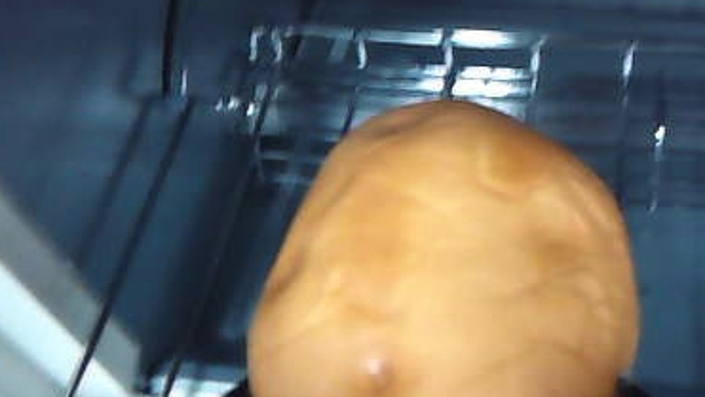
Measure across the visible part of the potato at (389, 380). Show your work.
Real size ~ 5.3 cm
Edge pixels: (252, 393), (632, 358)
Size in the image = sqrt((632 - 252)**2 + (393 - 358)**2) = 382 px
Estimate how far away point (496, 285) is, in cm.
10.9
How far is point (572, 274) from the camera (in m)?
0.116
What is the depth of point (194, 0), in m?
0.230
